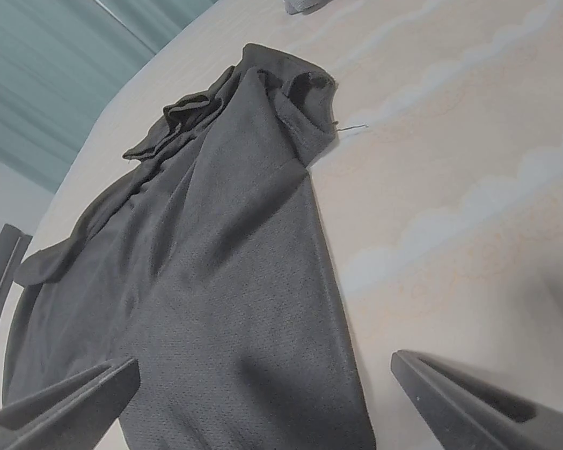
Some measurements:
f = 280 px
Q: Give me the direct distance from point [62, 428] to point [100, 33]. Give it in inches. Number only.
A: 71.0
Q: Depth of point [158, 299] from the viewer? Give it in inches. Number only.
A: 6.1
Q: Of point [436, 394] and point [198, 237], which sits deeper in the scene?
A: point [198, 237]
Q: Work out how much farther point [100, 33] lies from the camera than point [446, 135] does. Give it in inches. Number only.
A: 40.1
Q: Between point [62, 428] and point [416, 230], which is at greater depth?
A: point [416, 230]
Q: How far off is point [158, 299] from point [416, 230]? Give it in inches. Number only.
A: 5.7
